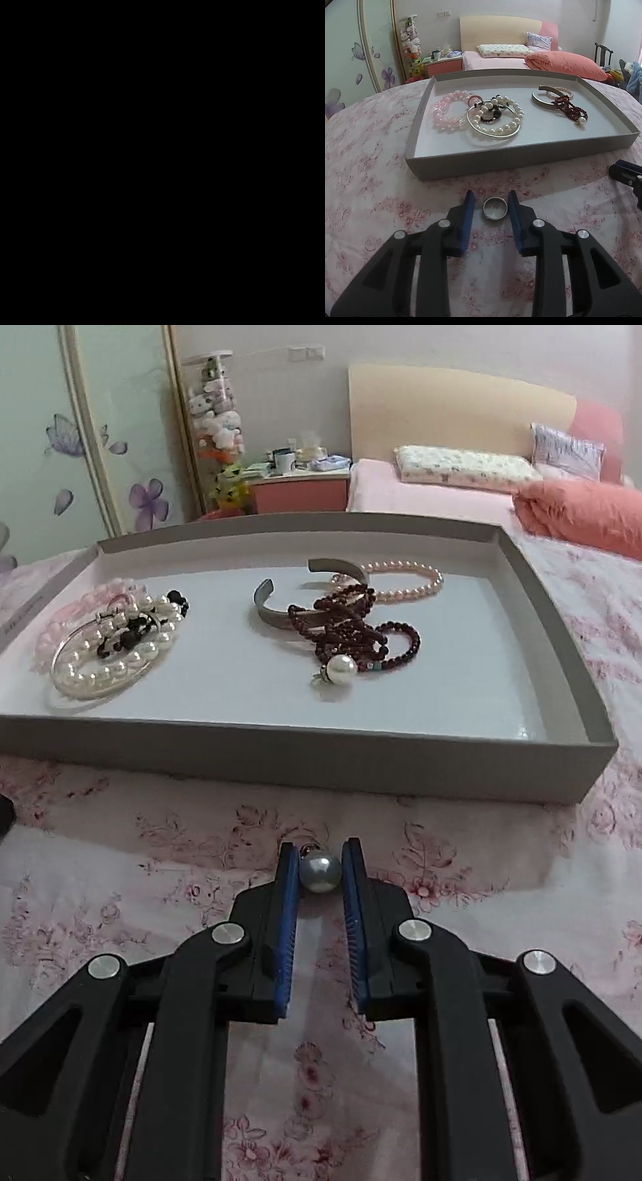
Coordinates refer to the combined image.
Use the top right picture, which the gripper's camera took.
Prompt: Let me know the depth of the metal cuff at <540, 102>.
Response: 21.6 centimeters.

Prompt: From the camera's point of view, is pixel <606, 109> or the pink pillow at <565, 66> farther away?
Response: The pink pillow at <565, 66>.

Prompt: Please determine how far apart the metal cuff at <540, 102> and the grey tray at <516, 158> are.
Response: 13.7 centimeters.

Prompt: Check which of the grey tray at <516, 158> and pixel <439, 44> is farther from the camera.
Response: Pixel <439, 44>.

